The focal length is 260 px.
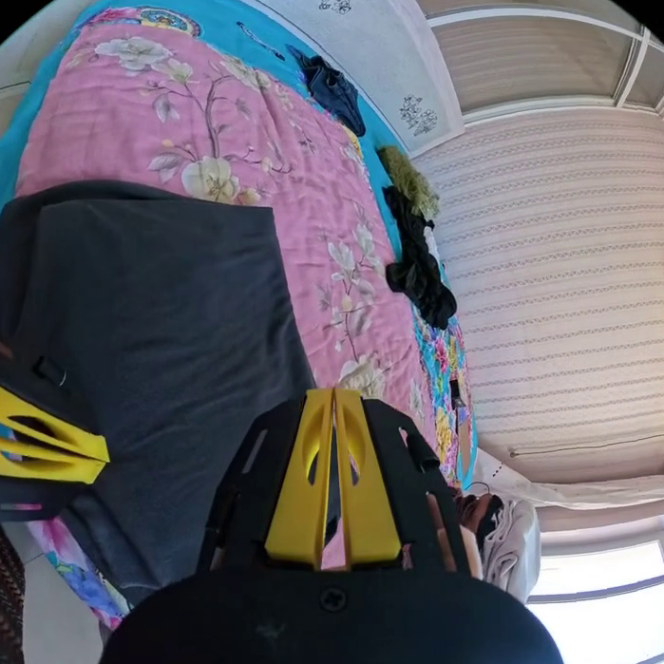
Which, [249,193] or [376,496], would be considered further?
[249,193]

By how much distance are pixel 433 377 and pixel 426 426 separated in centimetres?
25.2

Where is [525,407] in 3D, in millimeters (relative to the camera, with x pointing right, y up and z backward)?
(1473, -500, -1634)

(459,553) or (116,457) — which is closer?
(459,553)

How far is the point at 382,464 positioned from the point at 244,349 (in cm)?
23.0

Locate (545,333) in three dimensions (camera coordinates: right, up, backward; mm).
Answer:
(1482, 63, -1515)

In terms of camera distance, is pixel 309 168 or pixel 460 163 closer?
pixel 309 168

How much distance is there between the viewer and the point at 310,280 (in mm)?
430

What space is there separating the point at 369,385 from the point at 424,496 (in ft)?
1.521

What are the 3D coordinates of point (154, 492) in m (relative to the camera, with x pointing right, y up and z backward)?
(-0.147, -0.121, -0.159)

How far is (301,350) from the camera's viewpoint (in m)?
0.341

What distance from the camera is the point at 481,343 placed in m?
1.784

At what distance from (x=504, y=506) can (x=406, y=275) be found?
2.359ft

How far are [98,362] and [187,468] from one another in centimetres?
11.6

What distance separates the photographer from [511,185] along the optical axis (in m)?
1.492

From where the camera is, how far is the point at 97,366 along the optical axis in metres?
0.156

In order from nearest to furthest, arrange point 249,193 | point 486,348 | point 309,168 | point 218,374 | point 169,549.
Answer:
point 169,549, point 218,374, point 249,193, point 309,168, point 486,348

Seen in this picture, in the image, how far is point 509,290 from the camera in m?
1.625

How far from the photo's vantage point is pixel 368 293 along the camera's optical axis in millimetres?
597

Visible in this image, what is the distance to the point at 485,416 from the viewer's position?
1.812m

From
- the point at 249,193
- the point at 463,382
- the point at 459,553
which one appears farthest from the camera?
the point at 463,382

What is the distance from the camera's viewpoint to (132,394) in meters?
0.172
